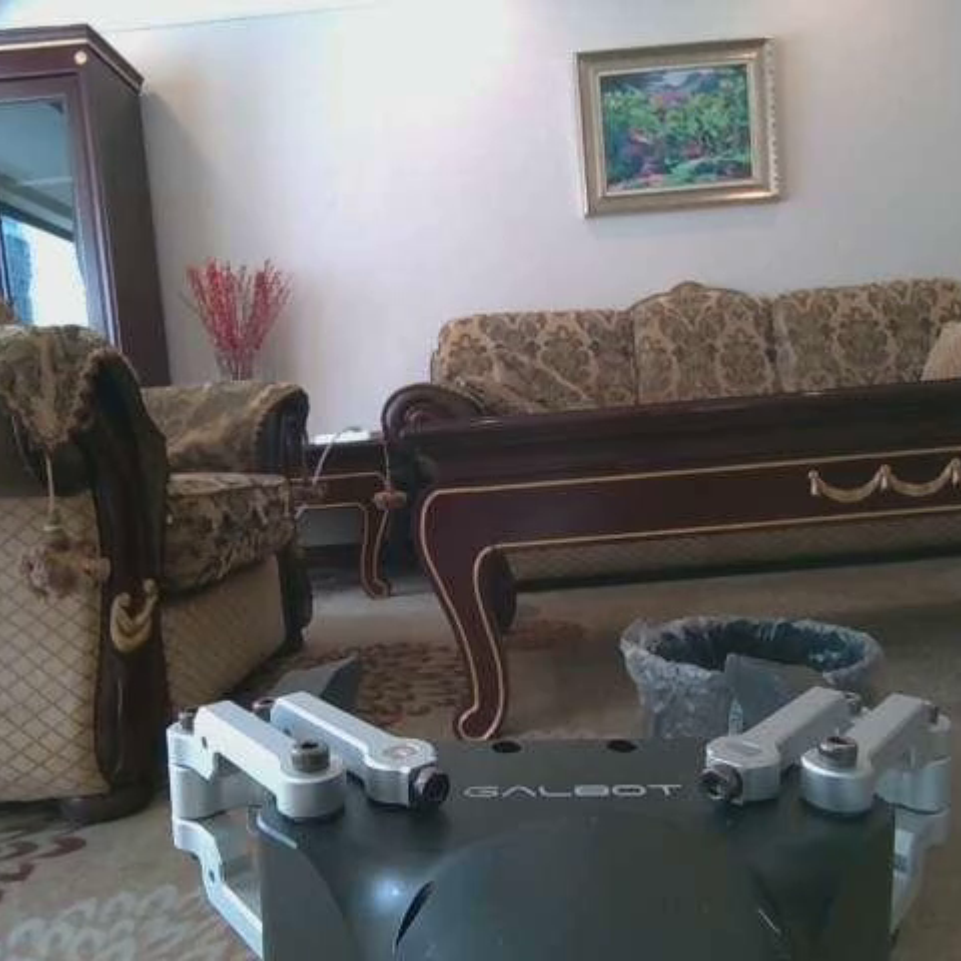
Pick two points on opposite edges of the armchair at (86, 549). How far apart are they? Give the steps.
Physical size ≈ 65.9 cm
Opposite edges: (86, 331), (86, 819)
Apparent size = 819 - 331 = 488 px
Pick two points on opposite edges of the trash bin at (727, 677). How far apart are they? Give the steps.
Physical size ≈ 20.5 cm
Opposite edges: (631, 677), (873, 677)
Apparent size = 873 - 631 = 242 px
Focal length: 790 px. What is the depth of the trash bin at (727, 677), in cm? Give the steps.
Depth = focal length · physical size / apparent size = 790 · 20.5 / 242 = 66.9 cm
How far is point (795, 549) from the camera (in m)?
2.374
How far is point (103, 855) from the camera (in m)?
0.991
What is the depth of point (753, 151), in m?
3.224
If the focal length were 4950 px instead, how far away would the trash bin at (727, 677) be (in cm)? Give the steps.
Depth = focal length · physical size / apparent size = 4950 · 20.5 / 242 = 419.3 cm
